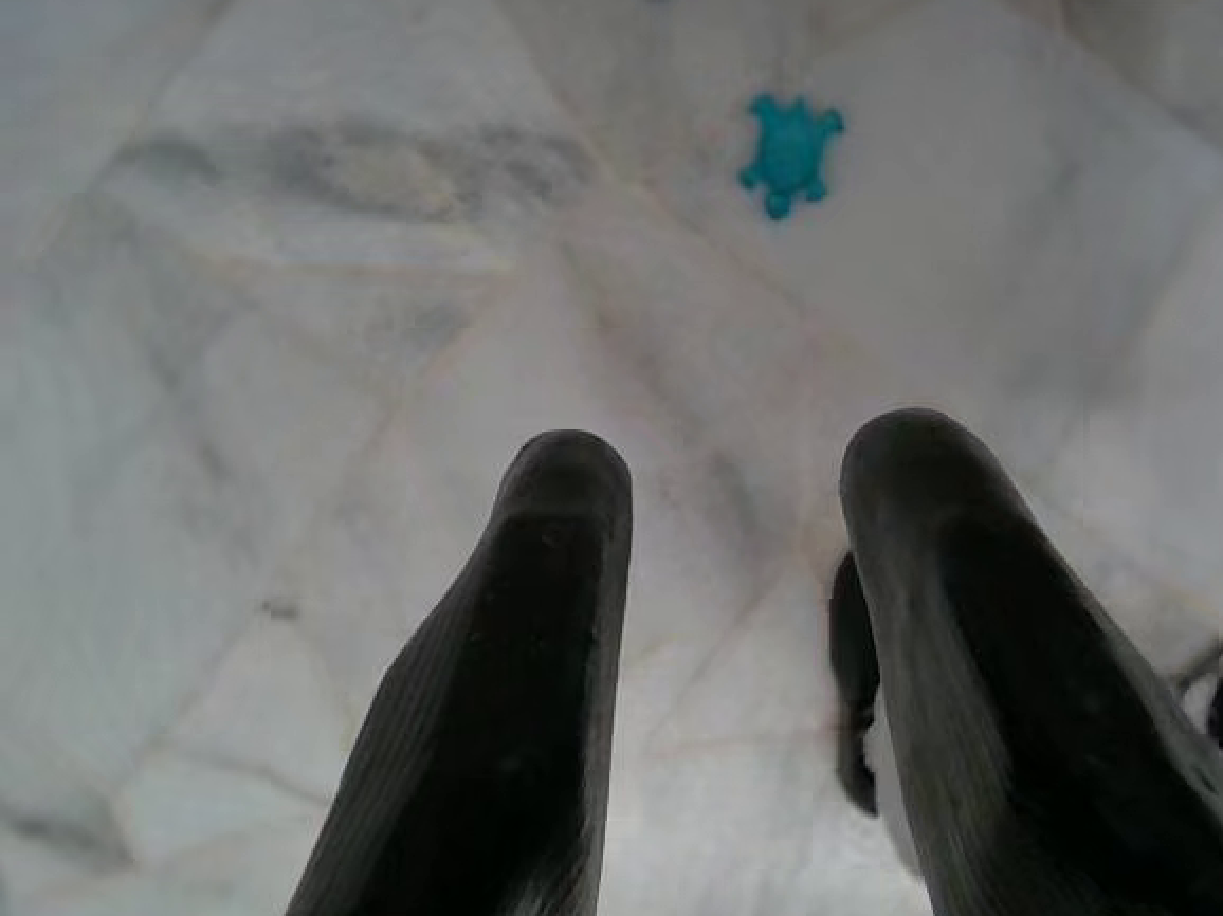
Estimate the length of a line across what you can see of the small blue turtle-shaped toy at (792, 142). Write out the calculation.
True size ~ 9.4 cm
Endpoints: (781, 219), (799, 98)
Size in pixels = sqrt((799 - 781)**2 + (219 - 98)**2) = 122 px
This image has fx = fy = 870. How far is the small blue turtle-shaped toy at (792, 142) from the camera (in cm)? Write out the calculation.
Distance from the camera = focal length * true size / size in pixels = 870 * 9.4 / 122 = 67.0 cm
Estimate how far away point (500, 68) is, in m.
0.684
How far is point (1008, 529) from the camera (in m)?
0.075
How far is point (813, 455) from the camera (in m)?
0.654
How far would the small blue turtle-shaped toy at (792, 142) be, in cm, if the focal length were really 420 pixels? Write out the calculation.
Distance from the camera = focal length * true size / size in pixels = 420 * 9.4 / 122 = 32.4 cm
